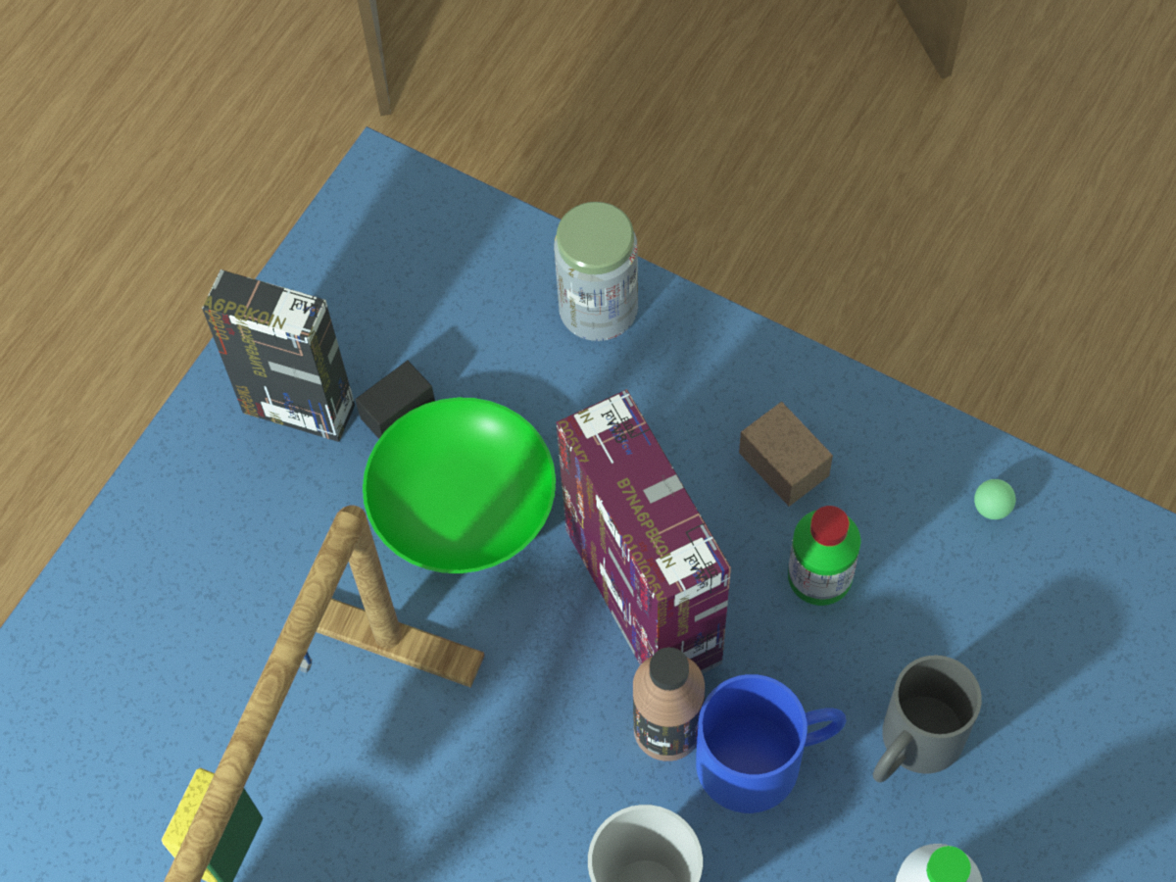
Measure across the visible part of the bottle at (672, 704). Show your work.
Actual span ~ 5.3 cm
Endpoints: (633, 704), (702, 704)
Apparent span = 702 - 633 = 69 px
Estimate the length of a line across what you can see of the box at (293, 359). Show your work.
Actual span ~ 12.1 cm
Endpoints: (212, 335), (346, 375)
Apparent span = sqrt((346 - 212)**2 + (375 - 335)**2) = 140 px
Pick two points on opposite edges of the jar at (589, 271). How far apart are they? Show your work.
Actual span ~ 6.9 cm
Endpoints: (557, 273), (637, 269)
Apparent span = sqrt((637 - 557)**2 + (273 - 269)**2) = 80 px
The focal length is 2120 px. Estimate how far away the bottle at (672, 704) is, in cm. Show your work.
Depth = focal length * actual span / apparent span = 2120 * 5.3 / 69 = 162.8 cm
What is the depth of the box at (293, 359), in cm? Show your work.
Depth = focal length * actual span / apparent span = 2120 * 12.1 / 140 = 183.2 cm
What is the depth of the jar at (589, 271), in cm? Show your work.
Depth = focal length * actual span / apparent span = 2120 * 6.9 / 80 = 182.8 cm
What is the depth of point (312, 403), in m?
1.800
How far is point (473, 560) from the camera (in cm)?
179.1
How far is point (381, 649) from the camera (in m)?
1.761
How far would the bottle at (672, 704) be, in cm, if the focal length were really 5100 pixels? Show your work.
Depth = focal length * actual span / apparent span = 5100 * 5.3 / 69 = 391.7 cm
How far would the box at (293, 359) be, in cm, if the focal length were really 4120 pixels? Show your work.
Depth = focal length * actual span / apparent span = 4120 * 12.1 / 140 = 356.1 cm
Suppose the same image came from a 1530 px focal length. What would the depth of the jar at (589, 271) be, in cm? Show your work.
Depth = focal length * actual span / apparent span = 1530 * 6.9 / 80 = 132.0 cm
